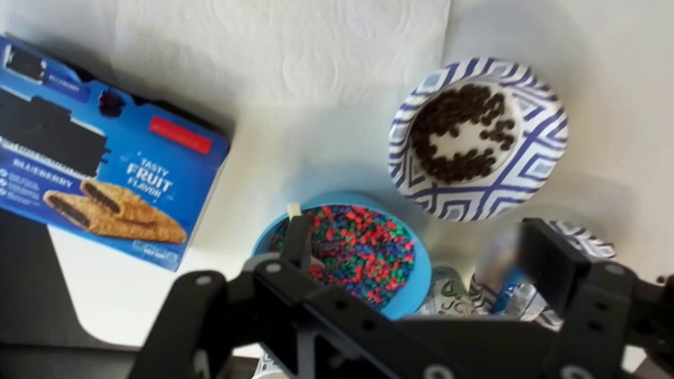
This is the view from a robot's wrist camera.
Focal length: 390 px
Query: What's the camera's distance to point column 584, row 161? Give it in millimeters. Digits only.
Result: 373
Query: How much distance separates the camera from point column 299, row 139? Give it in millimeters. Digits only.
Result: 370
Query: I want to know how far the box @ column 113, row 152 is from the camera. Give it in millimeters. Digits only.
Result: 336
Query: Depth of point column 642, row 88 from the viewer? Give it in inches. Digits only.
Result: 13.2
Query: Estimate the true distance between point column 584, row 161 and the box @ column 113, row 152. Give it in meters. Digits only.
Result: 0.434
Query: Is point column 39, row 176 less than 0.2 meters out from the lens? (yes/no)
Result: no
